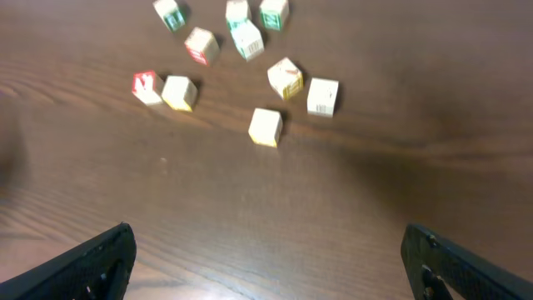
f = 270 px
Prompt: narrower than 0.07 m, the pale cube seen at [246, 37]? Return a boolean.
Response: True

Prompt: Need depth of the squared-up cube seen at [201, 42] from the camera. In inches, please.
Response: About 14.0 in from the camera.

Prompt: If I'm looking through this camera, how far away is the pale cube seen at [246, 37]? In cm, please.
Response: That's 34.5 cm.

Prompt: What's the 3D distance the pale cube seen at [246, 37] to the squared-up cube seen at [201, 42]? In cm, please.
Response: roughly 6.2 cm

